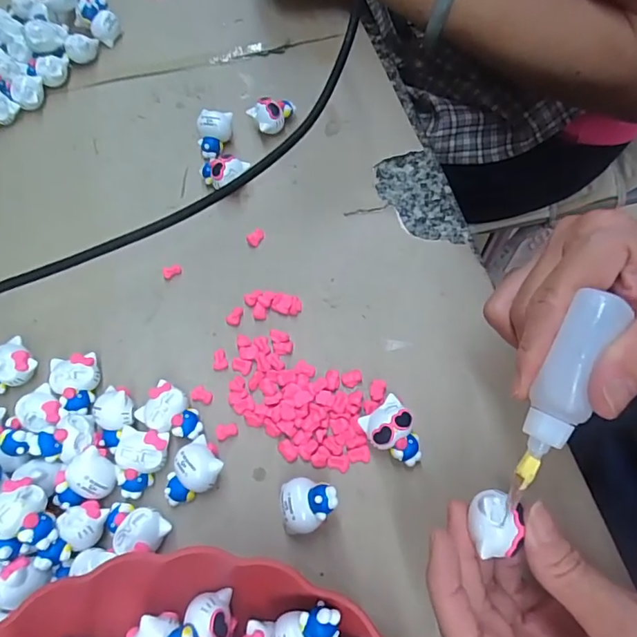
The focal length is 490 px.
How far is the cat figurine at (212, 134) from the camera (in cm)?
35.8
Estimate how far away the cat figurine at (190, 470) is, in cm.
25.5
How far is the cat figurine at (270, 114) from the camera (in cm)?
36.5
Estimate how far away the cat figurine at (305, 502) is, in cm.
24.7
